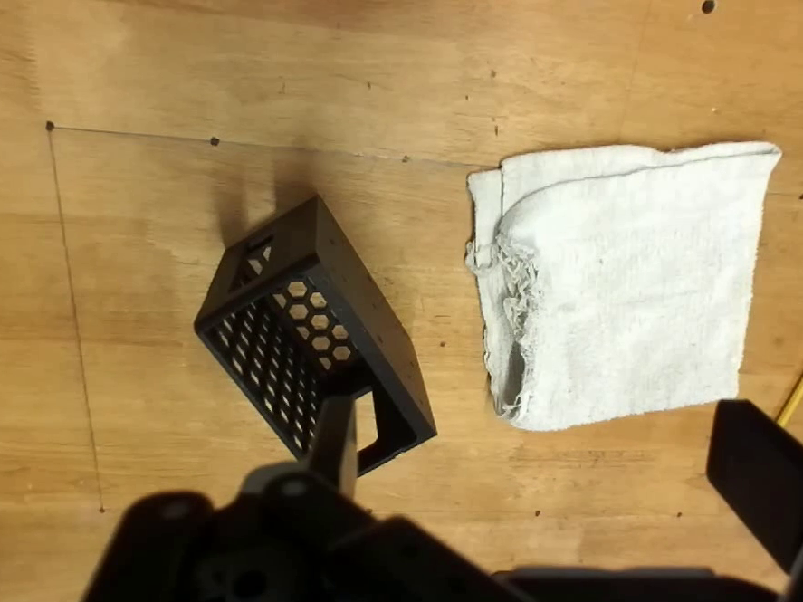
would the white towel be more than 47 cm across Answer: no
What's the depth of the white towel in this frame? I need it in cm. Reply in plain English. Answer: Roughly 49.2 cm.
